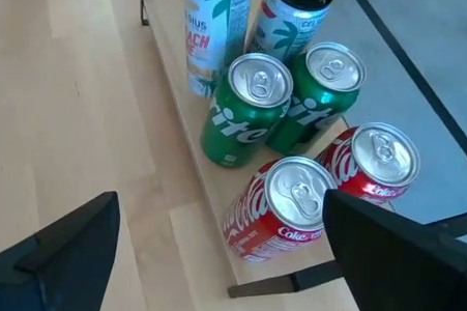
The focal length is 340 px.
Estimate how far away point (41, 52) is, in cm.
47.0
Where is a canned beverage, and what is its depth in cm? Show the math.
Pixel: (272, 223)
Edges: (248, 185), (316, 239)
Span in pixels = sqrt((316 - 248)**2 + (239 - 185)**2) = 87 px
Real span ~ 6.0 cm
Depth = focal length * real span / span in pixels = 340 * 6.0 / 87 = 23.4 cm
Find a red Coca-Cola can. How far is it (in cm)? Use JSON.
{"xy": [369, 160], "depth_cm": 25.6}
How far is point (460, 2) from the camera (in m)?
1.930
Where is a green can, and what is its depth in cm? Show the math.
Pixel: (249, 105)
Edges: (215, 89), (270, 128)
Span in pixels = sqrt((270 - 215)**2 + (128 - 89)**2) = 67 px
Real span ~ 5.7 cm
Depth = focal length * real span / span in pixels = 340 * 5.7 / 67 = 28.9 cm
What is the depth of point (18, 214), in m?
0.372
